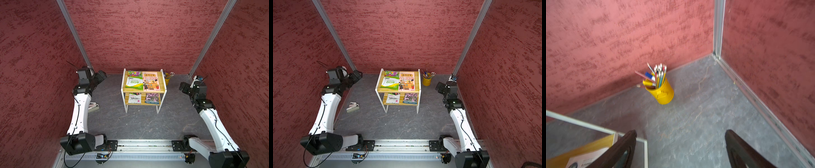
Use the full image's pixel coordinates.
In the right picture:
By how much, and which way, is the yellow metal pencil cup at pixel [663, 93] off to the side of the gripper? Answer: 6.4 centimeters left.
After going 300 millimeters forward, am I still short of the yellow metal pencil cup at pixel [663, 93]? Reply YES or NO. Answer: NO.
